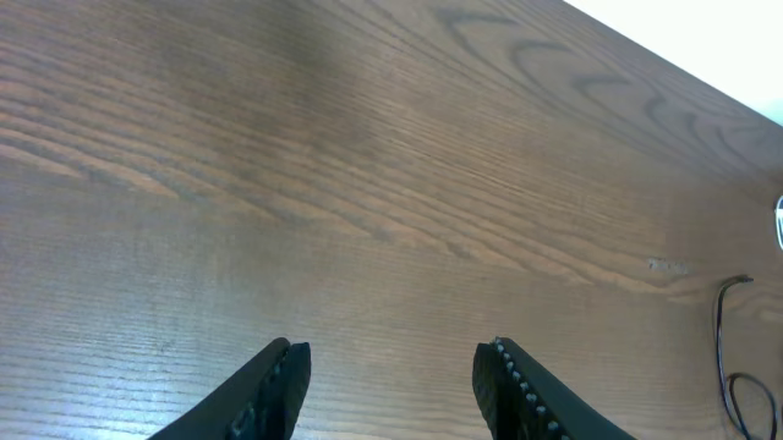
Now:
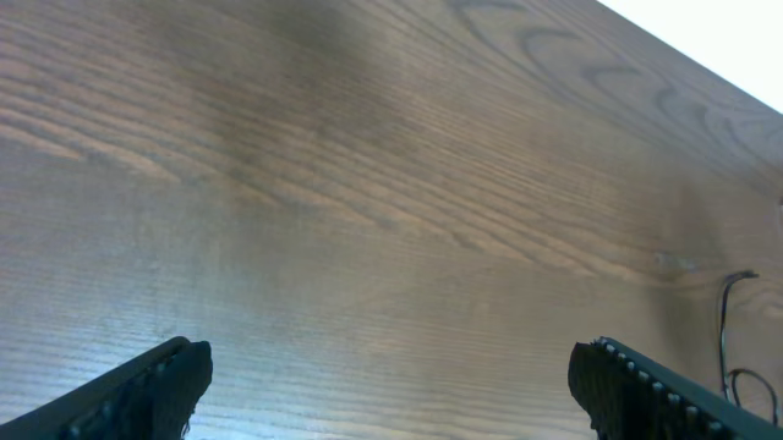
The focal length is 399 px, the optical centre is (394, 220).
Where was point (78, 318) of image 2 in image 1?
[79, 333]
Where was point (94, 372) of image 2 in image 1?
[95, 386]
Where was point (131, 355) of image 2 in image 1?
[131, 369]
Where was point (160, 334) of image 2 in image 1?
[160, 347]
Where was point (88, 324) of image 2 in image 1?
[89, 339]
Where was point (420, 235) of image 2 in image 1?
[415, 246]
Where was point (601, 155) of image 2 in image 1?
[593, 164]
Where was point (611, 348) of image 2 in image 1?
on the gripper
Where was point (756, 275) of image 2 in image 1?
[751, 279]
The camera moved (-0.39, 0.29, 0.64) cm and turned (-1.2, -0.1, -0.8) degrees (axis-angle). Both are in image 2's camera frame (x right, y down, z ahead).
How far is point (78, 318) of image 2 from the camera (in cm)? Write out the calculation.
Match in image 1: (79, 333)
Lens distortion: small
Corrected for the turn = (79, 333) rotated by (1.2, 0.1, 0.8) degrees = (80, 320)
Shift in x = 80 - 78 = 2 px, too small to triangulate
Depth by eye ≈ 26.7 cm
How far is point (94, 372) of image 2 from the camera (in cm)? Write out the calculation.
Match in image 1: (95, 386)
Lens distortion: small
Corrected for the turn = (95, 386) rotated by (1.2, 0.1, 0.8) degrees = (96, 372)
Shift in x = 96 - 94 = 2 px, too small to triangulate
Depth by eye ≈ 26.8 cm
